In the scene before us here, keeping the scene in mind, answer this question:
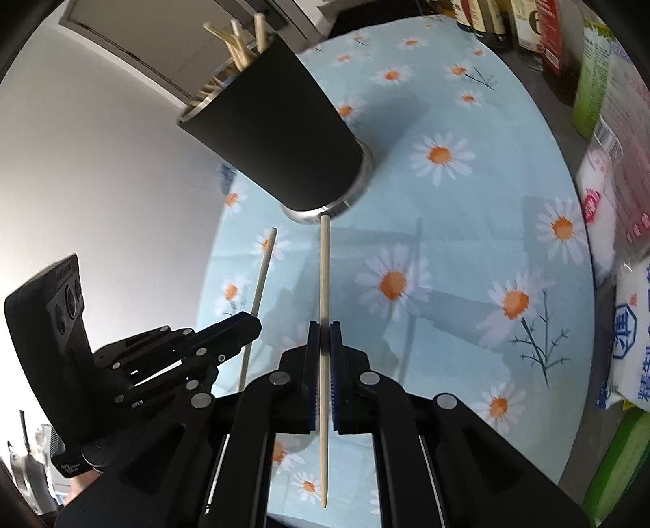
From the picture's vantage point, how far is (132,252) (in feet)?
3.353

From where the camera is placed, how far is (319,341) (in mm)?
119

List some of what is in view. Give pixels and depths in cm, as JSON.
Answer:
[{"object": "holder", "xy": [276, 138], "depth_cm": 16.3}]

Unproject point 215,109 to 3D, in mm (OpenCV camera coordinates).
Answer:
(-70, -105, 127)

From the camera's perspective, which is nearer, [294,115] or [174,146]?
[294,115]

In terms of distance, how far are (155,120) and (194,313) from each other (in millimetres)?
1207

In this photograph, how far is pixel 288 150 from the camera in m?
0.175

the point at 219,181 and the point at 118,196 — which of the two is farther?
the point at 219,181

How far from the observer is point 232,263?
30.8cm

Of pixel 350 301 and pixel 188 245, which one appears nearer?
pixel 350 301

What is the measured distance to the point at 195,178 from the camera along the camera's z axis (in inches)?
52.75

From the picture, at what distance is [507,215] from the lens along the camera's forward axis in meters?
0.157

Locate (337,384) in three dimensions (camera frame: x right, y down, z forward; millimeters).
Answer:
(5, 41, 81)

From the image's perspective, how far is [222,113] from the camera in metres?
0.131

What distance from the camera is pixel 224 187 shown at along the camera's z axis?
1.466 metres

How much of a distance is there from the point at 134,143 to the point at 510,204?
1566 mm

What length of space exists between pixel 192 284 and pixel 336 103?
4.465 ft
